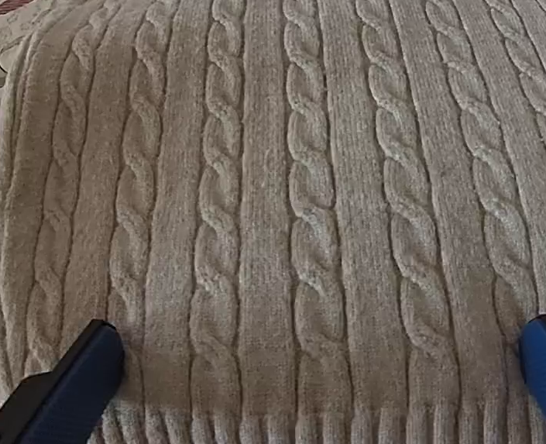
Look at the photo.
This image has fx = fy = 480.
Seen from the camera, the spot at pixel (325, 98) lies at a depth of 14.3 centimetres.
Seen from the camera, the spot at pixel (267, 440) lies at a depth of 10.2 centimetres.
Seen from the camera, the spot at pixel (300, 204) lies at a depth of 12.6 centimetres.
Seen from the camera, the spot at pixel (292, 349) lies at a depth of 10.9 centimetres.
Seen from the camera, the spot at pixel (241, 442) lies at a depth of 10.3 centimetres.
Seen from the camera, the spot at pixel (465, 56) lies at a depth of 14.6 centimetres.
